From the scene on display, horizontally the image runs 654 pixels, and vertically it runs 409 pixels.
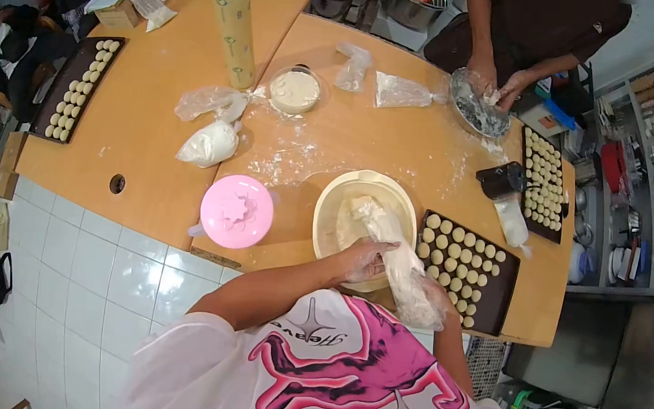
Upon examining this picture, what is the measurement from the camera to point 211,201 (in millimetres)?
427

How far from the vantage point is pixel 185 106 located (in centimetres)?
56.9

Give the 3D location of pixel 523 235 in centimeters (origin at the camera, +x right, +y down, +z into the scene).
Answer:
(56.4, 7.6, 66.5)

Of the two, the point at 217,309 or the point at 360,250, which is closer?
the point at 217,309

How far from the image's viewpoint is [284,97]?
61.1 cm

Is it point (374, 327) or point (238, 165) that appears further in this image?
point (238, 165)

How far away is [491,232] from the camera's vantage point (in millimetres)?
668

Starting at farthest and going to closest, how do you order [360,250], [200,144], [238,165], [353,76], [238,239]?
1. [353,76]
2. [238,165]
3. [200,144]
4. [360,250]
5. [238,239]

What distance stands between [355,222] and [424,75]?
0.49m

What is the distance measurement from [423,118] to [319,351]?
25.21 inches

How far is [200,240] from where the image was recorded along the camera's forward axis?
555 millimetres

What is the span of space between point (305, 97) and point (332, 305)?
0.46 metres

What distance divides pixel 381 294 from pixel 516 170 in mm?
454

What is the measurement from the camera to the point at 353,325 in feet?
1.16

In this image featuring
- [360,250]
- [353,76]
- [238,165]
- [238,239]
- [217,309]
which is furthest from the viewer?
[353,76]

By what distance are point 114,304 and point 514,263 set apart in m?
1.69

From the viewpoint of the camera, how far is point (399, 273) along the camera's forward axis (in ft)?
1.61

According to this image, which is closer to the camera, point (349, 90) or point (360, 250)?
point (360, 250)

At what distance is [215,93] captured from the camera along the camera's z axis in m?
0.59

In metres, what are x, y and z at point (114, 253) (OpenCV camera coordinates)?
(-1.059, 0.216, 1.107)

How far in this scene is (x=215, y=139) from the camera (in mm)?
543

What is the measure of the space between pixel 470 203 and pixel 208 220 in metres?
0.62

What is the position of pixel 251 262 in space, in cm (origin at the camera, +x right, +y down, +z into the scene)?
(-15.9, 11.9, 57.0)
